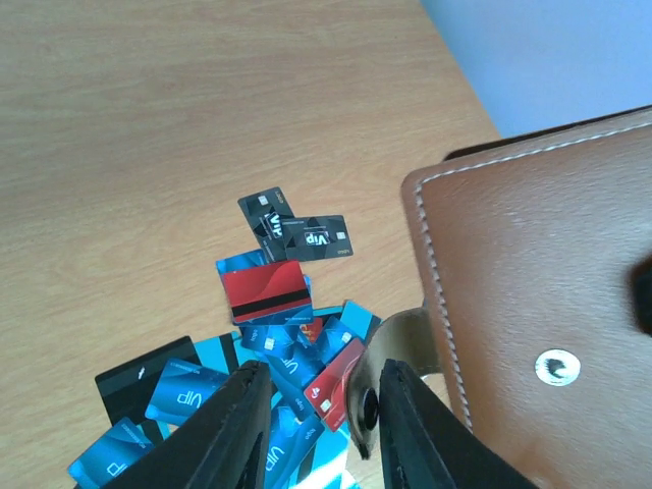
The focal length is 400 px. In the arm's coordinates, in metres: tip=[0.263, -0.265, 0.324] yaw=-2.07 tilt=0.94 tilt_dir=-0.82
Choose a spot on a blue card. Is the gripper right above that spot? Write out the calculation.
Blue card: at (186, 384)
Where the gripper would land: (188, 405)
Offset right in the image ≈ -0.004 m
Offset up in the image ≈ 0.018 m
Image right, in the arm's axes = (cos(yaw), sin(yaw)) = (cos(-2.07), sin(-2.07)) = (-0.479, -0.878)
Image up, in the arm's axes = (-sin(yaw), cos(yaw)) = (0.878, -0.479)
Move = offset right * image right + offset up * image up = -0.004 * (-0.479, -0.878) + 0.018 * (0.878, -0.479) = (0.018, -0.005) m
Target = tip + move = (0.263, -0.265) + (0.018, -0.005) = (0.281, -0.270) m
Distance to move = sqrt(0.018^2 + (-0.005)^2) = 0.019 m
Lined up (within 0.02 m)? 0.019 < 0.02, so yes
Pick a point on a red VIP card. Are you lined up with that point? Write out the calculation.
Red VIP card: at (268, 289)
Where the gripper would land: (188, 405)
Offset right in the image ≈ 0.065 m
Offset up in the image ≈ 0.116 m
Image right, in the arm's axes = (cos(yaw), sin(yaw)) = (cos(-2.07), sin(-2.07)) = (-0.479, -0.878)
Image up, in the arm's axes = (-sin(yaw), cos(yaw)) = (0.878, -0.479)
Move = offset right * image right + offset up * image up = 0.065 * (-0.479, -0.878) + 0.116 * (0.878, -0.479) = (0.071, -0.113) m
Target = tip + move = (0.263, -0.265) + (0.071, -0.113) = (0.334, -0.378) m
Distance to move = sqrt(0.071^2 + (-0.113)^2) = 0.133 m
Lined up (within 0.02 m)? 0.133 >= 0.02, so no
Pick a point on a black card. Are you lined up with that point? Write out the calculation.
Black card: at (263, 208)
Where the gripper would land: (188, 405)
Offset right in the image ≈ 0.052 m
Offset up in the image ≈ 0.212 m
Image right, in the arm's axes = (cos(yaw), sin(yaw)) = (cos(-2.07), sin(-2.07)) = (-0.479, -0.878)
Image up, in the arm's axes = (-sin(yaw), cos(yaw)) = (0.878, -0.479)
Move = offset right * image right + offset up * image up = 0.052 * (-0.479, -0.878) + 0.212 * (0.878, -0.479) = (0.161, -0.147) m
Target = tip + move = (0.263, -0.265) + (0.161, -0.147) = (0.424, -0.412) m
Distance to move = sqrt(0.161^2 + (-0.147)^2) = 0.218 m
Lined up (within 0.02 m)? 0.218 >= 0.02, so no
